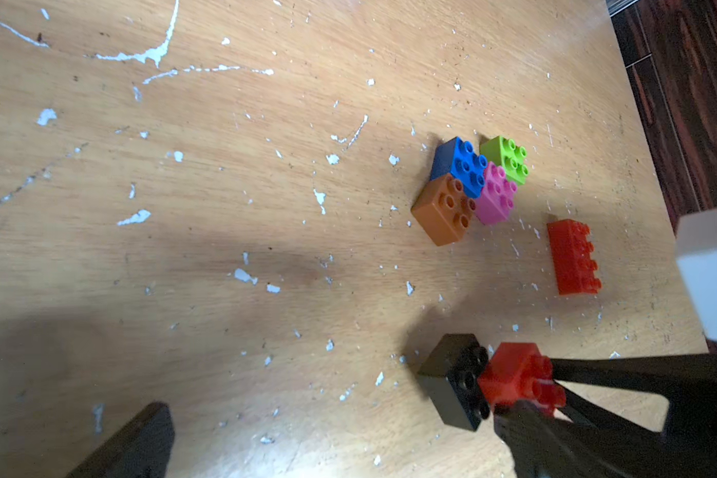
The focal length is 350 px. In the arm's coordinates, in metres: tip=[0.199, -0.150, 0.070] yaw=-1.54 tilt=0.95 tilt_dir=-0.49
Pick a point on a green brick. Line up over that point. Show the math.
Green brick: at (500, 148)
Spot straight below the gripper: (243, 391)
Offset right in the picture ≈ 0.192 m
Offset up in the picture ≈ 0.156 m
Picture right, in the arm's axes = (cos(yaw), sin(yaw)) = (cos(-1.54), sin(-1.54)) = (0.031, -1.000)
Picture up, in the arm's axes = (-sin(yaw), cos(yaw)) = (1.000, 0.031)
Move = offset right × picture right + offset up × picture up = 0.192 × (0.031, -1.000) + 0.156 × (1.000, 0.031) = (0.162, -0.187) m
Goal = tip + move = (0.199, -0.150) + (0.162, -0.187) = (0.361, -0.337) m
Distance to move = √(0.162² + (-0.187)²) = 0.247 m
Lined up already (within 0.02 m)? 0.247 ≥ 0.02, so no
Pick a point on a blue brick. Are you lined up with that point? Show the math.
Blue brick: at (455, 159)
Spot straight below the gripper: (243, 391)
Offset right in the picture ≈ 0.132 m
Offset up in the picture ≈ 0.130 m
Picture right, in the arm's axes = (cos(yaw), sin(yaw)) = (cos(-1.54), sin(-1.54)) = (0.031, -1.000)
Picture up, in the arm's axes = (-sin(yaw), cos(yaw)) = (1.000, 0.031)
Move = offset right × picture right + offset up × picture up = 0.132 × (0.031, -1.000) + 0.130 × (1.000, 0.031) = (0.134, -0.128) m
Goal = tip + move = (0.199, -0.150) + (0.134, -0.128) = (0.333, -0.278) m
Distance to move = √(0.134² + (-0.128)²) = 0.185 m
Lined up (within 0.02 m)? 0.185 ≥ 0.02, so no
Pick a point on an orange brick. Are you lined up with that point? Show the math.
Orange brick: at (441, 210)
Spot straight below the gripper: (243, 391)
Offset right in the picture ≈ 0.114 m
Offset up in the picture ≈ 0.092 m
Picture right, in the arm's axes = (cos(yaw), sin(yaw)) = (cos(-1.54), sin(-1.54)) = (0.031, -1.000)
Picture up, in the arm's axes = (-sin(yaw), cos(yaw)) = (1.000, 0.031)
Move = offset right × picture right + offset up × picture up = 0.114 × (0.031, -1.000) + 0.092 × (1.000, 0.031) = (0.096, -0.111) m
Goal = tip + move = (0.199, -0.150) + (0.096, -0.111) = (0.295, -0.261) m
Distance to move = √(0.096² + (-0.111)²) = 0.147 m
Lined up (within 0.02 m)? 0.147 ≥ 0.02, so no
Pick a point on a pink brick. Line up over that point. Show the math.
Pink brick: at (496, 204)
Spot straight below the gripper: (243, 391)
Offset right in the picture ≈ 0.174 m
Offset up in the picture ≈ 0.108 m
Picture right, in the arm's axes = (cos(yaw), sin(yaw)) = (cos(-1.54), sin(-1.54)) = (0.031, -1.000)
Picture up, in the arm's axes = (-sin(yaw), cos(yaw)) = (1.000, 0.031)
Move = offset right × picture right + offset up × picture up = 0.174 × (0.031, -1.000) + 0.108 × (1.000, 0.031) = (0.113, -0.171) m
Goal = tip + move = (0.199, -0.150) + (0.113, -0.171) = (0.312, -0.321) m
Distance to move = √(0.113² + (-0.171)²) = 0.205 m
Lined up already (within 0.02 m)? 0.205 ≥ 0.02, so no
